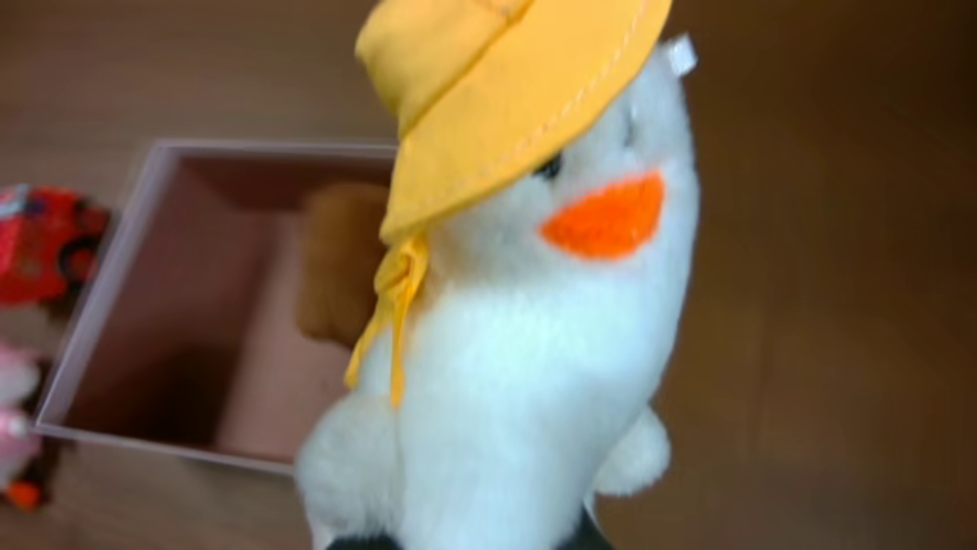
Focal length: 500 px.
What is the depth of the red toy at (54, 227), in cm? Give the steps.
Real size: about 8.5 cm
Opposite edges: (54, 190), (54, 297)
Apparent size = 297 - 190 = 107 px
Depth = focal length * real size / apparent size = 500 * 8.5 / 107 = 39.7 cm
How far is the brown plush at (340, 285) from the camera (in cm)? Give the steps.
Real size: about 10.3 cm
Opposite edges: (336, 341), (348, 182)
Apparent size = sqrt((348 - 336)^2 + (341 - 182)^2) = 159 px
Depth = focal length * real size / apparent size = 500 * 10.3 / 159 = 32.4 cm
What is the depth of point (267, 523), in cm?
32.0
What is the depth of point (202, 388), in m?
0.360
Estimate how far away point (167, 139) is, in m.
0.461
